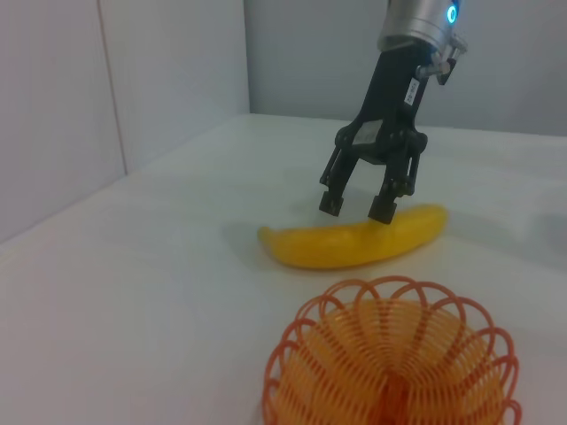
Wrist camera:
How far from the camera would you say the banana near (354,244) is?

about 18.2 inches

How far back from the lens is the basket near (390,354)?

about 13.3 inches

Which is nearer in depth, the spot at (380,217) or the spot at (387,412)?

the spot at (387,412)

